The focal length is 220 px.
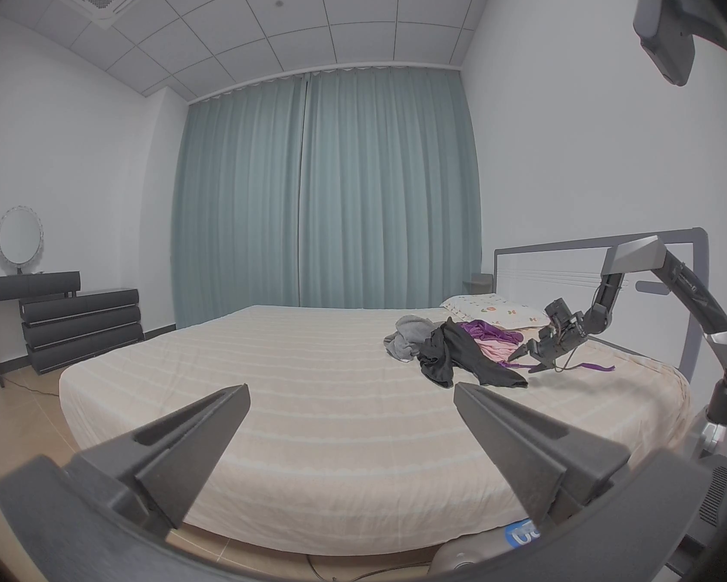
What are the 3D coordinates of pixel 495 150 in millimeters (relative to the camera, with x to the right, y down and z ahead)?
(1085, -1119, 1459)

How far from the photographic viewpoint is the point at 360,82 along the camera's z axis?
1756 mm

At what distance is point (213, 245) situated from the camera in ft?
6.585

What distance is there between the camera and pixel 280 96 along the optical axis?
70.76 inches

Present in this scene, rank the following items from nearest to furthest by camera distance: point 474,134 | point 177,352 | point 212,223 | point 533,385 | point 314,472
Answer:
point 314,472 < point 533,385 < point 177,352 < point 474,134 < point 212,223

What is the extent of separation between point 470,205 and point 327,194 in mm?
1323

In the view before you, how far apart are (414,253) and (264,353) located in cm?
154.1

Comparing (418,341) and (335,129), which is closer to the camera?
(418,341)

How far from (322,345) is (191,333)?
671 millimetres

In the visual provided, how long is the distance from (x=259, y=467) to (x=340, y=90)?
2.778 m

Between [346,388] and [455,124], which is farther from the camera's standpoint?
[455,124]

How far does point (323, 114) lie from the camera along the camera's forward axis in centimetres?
181.4

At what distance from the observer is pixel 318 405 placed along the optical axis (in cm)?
49.2

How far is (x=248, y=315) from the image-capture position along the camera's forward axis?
1.380 meters

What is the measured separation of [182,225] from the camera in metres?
1.993

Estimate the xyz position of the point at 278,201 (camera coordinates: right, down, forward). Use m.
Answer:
(-0.805, -0.845, 1.933)

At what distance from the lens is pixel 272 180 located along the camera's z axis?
6.265 feet

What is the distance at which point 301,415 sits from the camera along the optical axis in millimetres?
450

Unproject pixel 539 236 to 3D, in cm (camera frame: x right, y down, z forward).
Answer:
(105.4, -31.2, 110.8)

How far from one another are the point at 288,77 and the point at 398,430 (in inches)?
121.63

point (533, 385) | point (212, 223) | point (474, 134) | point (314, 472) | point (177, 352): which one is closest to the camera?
point (314, 472)

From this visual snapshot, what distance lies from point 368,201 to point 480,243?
1.109 meters

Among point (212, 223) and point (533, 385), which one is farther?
point (212, 223)
